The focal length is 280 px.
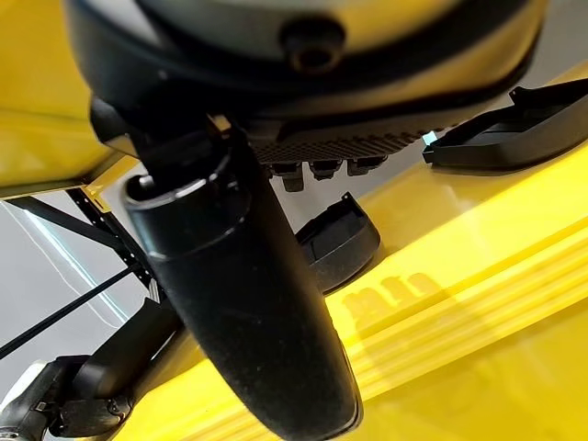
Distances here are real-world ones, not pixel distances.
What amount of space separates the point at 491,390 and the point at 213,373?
0.285m

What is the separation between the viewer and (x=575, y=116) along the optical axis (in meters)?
0.262

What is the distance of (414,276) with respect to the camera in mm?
249

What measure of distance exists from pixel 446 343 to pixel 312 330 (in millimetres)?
185

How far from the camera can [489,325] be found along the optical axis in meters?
0.201

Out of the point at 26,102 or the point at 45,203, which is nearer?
the point at 26,102

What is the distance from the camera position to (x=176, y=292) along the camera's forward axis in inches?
2.48

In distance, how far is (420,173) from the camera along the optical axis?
51.2 cm

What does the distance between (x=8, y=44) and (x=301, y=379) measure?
338 mm

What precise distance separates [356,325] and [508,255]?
0.126m

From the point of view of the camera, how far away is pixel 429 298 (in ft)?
0.710

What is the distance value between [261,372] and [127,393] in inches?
16.84

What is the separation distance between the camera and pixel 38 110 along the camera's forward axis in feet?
1.091

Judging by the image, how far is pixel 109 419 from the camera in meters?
0.340

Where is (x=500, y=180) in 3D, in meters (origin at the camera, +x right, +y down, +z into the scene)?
(0.227, -0.053, 0.304)

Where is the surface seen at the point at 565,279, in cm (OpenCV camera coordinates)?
(18.6, 3.5, 18.7)

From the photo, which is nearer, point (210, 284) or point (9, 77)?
point (210, 284)

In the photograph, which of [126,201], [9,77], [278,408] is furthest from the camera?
[9,77]

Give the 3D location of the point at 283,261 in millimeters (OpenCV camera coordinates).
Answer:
(-2, 8, 65)

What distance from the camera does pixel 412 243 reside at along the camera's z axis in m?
0.302

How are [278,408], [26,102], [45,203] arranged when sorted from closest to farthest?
1. [278,408]
2. [26,102]
3. [45,203]

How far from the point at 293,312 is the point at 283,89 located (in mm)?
49

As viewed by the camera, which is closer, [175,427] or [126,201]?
[126,201]
